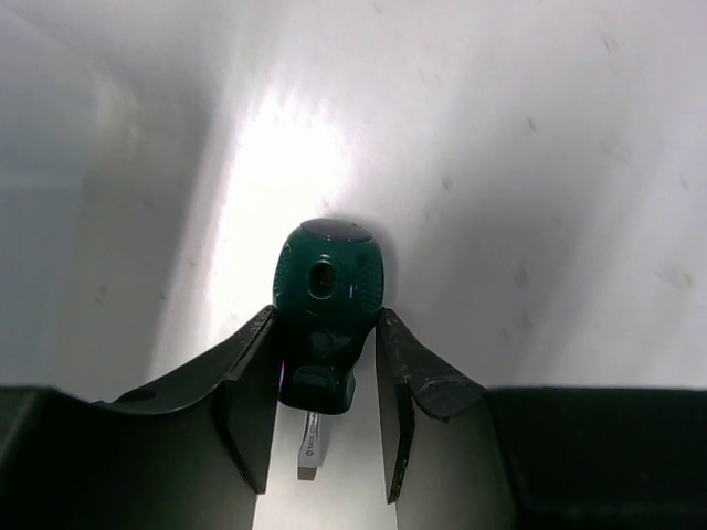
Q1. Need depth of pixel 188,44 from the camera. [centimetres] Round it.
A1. 14 centimetres or so.

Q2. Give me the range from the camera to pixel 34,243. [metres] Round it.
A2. Looks like 0.15 metres.

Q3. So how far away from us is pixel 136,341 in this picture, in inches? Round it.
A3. Looks like 6 inches.

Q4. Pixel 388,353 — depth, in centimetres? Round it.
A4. That's 10 centimetres.

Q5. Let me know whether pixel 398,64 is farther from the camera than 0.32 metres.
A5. no

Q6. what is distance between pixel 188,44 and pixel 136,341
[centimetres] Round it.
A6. About 10 centimetres apart.

